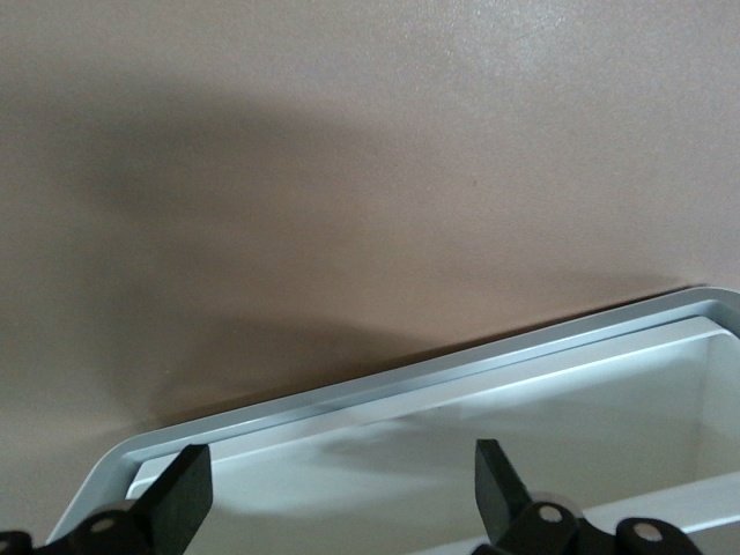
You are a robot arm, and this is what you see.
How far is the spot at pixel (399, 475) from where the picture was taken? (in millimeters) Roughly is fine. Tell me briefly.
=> The camera is 196 millimetres from the spot at pixel (399, 475).
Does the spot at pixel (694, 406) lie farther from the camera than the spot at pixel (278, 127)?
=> yep
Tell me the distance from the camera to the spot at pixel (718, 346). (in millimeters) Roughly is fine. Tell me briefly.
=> Roughly 177 millimetres.
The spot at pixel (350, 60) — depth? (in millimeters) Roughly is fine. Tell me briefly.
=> The spot at pixel (350, 60) sits about 148 millimetres away.
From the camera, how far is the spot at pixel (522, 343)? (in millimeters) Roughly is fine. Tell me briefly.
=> That's 192 millimetres.
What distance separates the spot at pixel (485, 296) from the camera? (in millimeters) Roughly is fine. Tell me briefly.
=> Around 192 millimetres.
